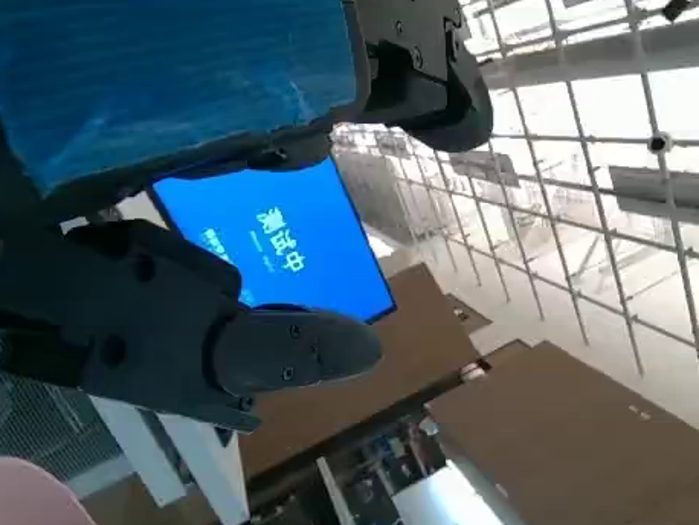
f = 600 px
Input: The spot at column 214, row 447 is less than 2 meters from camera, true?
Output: Yes
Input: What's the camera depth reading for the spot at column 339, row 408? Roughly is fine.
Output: 3.1 meters
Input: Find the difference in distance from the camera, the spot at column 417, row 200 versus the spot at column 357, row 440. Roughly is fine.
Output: 2.8 meters
